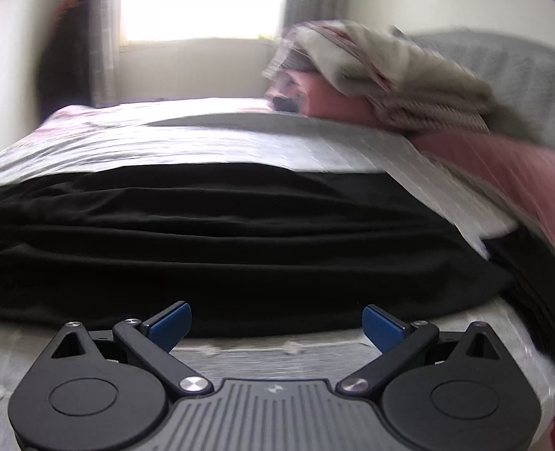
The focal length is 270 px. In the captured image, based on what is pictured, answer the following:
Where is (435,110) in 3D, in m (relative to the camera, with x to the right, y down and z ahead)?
(0.553, -0.412, 0.786)

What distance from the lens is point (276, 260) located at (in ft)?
1.03

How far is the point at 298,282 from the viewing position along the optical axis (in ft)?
0.91

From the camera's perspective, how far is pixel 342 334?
0.768ft

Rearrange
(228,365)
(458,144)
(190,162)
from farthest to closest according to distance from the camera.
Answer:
1. (458,144)
2. (190,162)
3. (228,365)

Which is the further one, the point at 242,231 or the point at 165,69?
the point at 165,69

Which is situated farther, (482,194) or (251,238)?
(482,194)

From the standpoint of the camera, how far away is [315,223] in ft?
1.26

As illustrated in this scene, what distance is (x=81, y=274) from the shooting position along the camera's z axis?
25.1cm

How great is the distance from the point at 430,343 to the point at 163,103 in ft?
5.11

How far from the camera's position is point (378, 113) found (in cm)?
83.9

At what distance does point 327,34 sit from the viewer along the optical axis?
78.2 cm

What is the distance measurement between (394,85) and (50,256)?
0.85 m

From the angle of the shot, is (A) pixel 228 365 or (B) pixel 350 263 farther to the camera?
(B) pixel 350 263

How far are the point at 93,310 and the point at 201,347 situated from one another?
12.1cm

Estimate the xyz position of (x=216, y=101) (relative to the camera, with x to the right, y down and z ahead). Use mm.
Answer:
(-333, -693, 1390)

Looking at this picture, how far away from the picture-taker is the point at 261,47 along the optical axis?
2095mm

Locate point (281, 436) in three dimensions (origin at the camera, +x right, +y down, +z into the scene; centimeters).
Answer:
(0.1, 3.9, 4.0)

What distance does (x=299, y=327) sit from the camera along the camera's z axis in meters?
0.24

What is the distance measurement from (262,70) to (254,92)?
22.6 centimetres

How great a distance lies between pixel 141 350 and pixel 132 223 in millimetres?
311

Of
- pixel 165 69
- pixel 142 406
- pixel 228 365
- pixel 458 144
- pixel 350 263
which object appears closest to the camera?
pixel 142 406

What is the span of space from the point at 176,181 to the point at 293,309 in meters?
0.33
